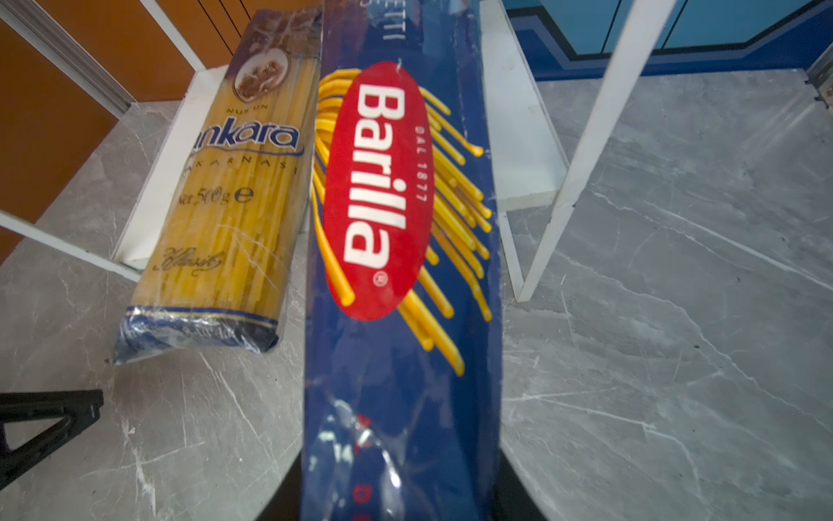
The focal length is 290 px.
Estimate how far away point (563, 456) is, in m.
0.237
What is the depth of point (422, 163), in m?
0.081
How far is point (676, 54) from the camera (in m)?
0.400
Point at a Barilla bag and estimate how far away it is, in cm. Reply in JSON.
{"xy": [403, 283], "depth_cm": 6.5}
